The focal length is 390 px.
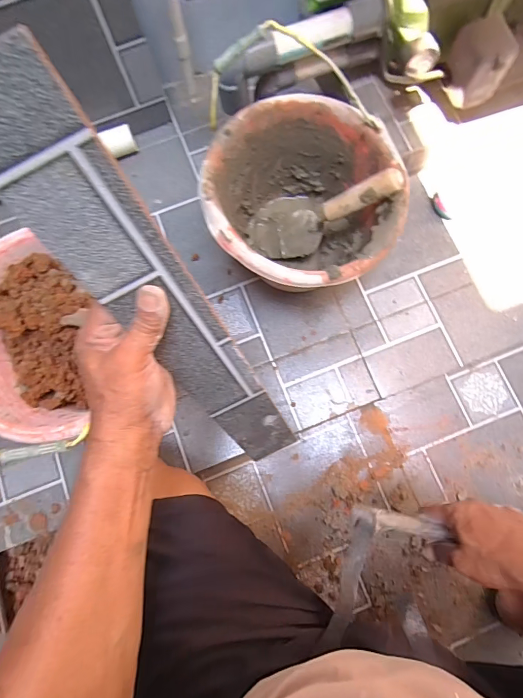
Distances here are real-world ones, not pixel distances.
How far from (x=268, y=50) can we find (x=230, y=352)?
488 millimetres

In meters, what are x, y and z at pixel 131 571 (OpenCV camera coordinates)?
(-0.103, 0.175, 0.303)

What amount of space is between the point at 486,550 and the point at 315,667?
21.2 centimetres

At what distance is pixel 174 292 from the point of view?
317 millimetres

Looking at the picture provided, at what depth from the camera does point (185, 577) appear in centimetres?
41.5

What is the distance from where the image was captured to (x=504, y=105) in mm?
670

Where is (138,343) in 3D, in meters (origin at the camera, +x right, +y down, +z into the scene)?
(-0.095, -0.004, 0.298)

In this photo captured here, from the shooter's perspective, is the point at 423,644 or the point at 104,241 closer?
the point at 104,241

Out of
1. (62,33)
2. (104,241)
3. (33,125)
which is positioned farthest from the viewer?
(62,33)

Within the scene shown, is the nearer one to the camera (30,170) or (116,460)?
(30,170)

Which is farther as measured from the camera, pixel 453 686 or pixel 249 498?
pixel 249 498

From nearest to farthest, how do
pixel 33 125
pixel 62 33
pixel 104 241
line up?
pixel 33 125
pixel 104 241
pixel 62 33

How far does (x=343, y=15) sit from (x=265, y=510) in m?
0.820

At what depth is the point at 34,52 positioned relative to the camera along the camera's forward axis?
7.66 inches

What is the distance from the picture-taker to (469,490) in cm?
69.5

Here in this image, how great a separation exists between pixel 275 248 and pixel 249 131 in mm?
193

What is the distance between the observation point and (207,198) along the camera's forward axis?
1.754ft

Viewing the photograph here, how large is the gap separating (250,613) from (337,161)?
64.0 centimetres

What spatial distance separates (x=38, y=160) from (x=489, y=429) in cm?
78.5

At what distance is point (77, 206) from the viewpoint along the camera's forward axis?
9.85 inches

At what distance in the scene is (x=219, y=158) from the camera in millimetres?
555

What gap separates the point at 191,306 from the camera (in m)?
0.332

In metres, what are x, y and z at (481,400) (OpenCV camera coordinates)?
(0.416, 0.098, 0.729)
